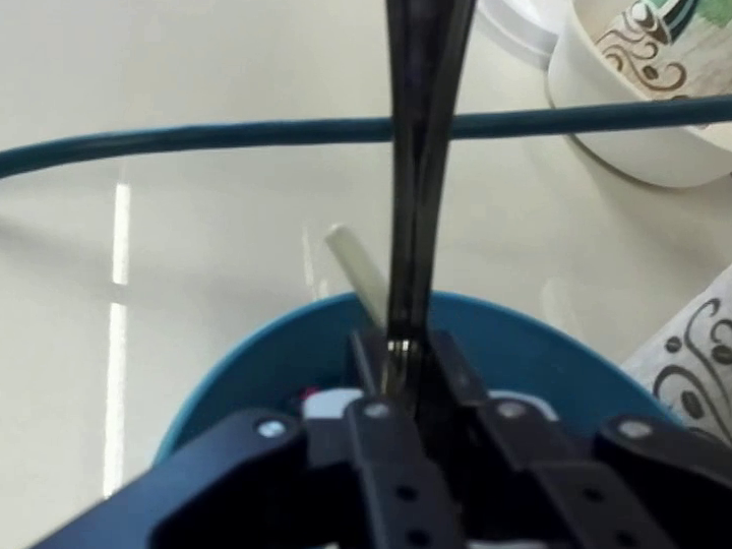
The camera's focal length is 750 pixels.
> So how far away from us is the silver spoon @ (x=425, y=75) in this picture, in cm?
15.6 centimeters
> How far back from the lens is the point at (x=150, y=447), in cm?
22.0 centimeters
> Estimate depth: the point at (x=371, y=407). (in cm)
12.9 centimeters
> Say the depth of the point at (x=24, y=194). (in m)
0.256 meters
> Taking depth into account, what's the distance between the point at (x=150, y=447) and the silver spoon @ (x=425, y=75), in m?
0.137 meters
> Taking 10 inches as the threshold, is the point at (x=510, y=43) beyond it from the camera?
Yes
